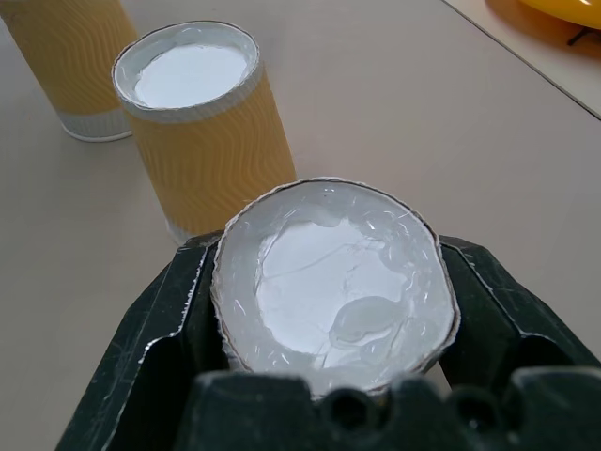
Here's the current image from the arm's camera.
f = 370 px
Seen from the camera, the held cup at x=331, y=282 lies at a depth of 7.4cm.
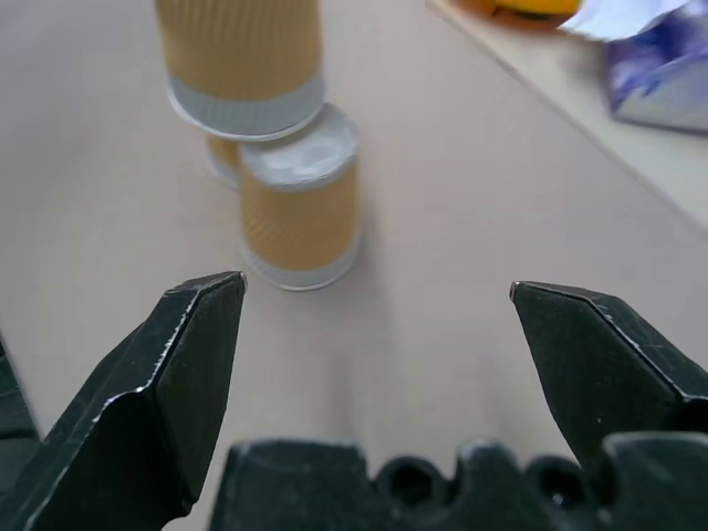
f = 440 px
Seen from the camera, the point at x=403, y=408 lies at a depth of 21.6cm.
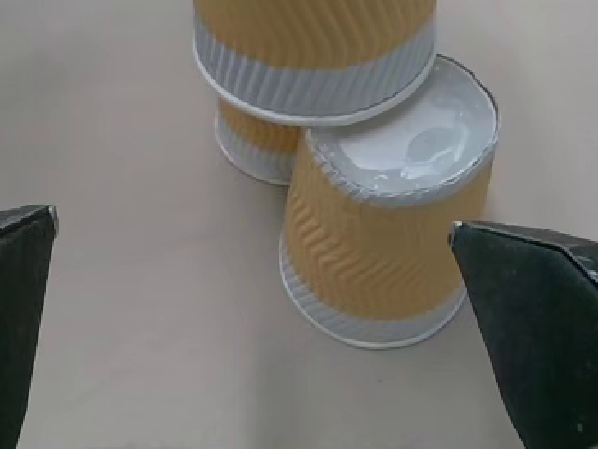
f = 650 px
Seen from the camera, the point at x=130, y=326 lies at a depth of 23.1cm.
